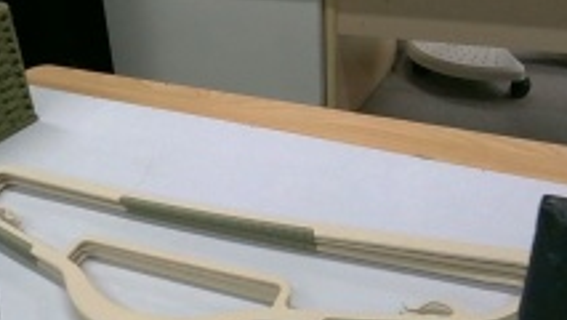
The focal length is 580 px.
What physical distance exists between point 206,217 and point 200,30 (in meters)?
1.45

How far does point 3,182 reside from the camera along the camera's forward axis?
1.517 feet

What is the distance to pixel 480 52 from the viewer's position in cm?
194.7

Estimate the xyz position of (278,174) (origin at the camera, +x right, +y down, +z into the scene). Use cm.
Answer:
(-0.6, 1.2, 46.3)

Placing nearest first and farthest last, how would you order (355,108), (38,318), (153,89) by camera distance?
(38,318)
(153,89)
(355,108)

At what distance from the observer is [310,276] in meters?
0.36

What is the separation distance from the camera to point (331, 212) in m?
0.42

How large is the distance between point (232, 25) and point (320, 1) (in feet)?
0.94

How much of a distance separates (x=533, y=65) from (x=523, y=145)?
5.687 feet

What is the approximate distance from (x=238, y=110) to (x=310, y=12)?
103.0 centimetres

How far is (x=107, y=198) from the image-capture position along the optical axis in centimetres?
43.2

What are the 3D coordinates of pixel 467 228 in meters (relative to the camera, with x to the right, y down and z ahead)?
(0.118, 0.045, 0.396)

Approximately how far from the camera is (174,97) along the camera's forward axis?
654 mm

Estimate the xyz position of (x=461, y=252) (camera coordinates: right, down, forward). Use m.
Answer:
(0.105, 0.055, 0.361)

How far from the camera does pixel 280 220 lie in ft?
1.29

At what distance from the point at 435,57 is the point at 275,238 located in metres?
1.67

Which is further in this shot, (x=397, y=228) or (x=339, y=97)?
(x=339, y=97)

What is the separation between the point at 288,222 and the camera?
0.39 m

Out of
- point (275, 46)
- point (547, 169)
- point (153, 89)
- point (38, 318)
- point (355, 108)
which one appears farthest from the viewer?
point (355, 108)

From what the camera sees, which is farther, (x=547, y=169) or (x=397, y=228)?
(x=547, y=169)

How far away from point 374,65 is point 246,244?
5.377 ft

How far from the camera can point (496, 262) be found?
0.35 metres

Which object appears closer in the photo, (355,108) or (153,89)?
(153,89)
